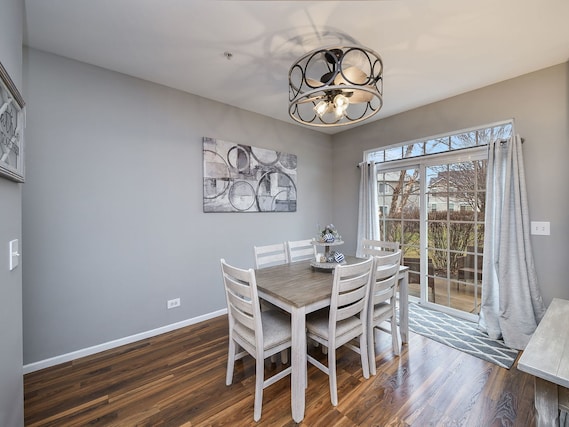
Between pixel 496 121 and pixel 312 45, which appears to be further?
pixel 496 121

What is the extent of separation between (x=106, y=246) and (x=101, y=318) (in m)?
0.68

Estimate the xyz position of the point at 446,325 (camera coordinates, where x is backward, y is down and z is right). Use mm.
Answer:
(-2770, 1254, 1818)

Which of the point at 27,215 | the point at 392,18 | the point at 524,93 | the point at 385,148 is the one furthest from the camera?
the point at 385,148

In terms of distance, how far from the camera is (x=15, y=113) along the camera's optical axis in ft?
3.98

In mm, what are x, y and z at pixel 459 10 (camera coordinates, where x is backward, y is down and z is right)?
(-1666, -1369, 1182)

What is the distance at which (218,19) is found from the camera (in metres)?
1.78

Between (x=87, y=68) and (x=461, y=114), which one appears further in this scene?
(x=461, y=114)

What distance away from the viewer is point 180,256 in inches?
112

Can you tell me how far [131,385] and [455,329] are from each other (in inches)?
123

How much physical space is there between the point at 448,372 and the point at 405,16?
2710mm

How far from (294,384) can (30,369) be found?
7.28ft

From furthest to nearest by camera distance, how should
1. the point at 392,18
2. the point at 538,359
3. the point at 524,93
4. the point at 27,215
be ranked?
the point at 524,93
the point at 27,215
the point at 392,18
the point at 538,359

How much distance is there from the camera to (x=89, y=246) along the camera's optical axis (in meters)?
2.33

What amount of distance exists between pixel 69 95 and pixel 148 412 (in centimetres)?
262

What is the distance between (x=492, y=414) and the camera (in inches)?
62.4

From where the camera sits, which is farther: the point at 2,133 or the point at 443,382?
the point at 443,382

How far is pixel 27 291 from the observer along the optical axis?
2065 mm

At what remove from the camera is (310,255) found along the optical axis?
3.02 meters

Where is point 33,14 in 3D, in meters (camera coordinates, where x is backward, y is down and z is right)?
(-1.75, -1.37, -1.73)

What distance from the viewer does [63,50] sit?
2120 millimetres

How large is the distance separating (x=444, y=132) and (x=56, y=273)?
14.0ft

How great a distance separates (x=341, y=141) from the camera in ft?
14.1
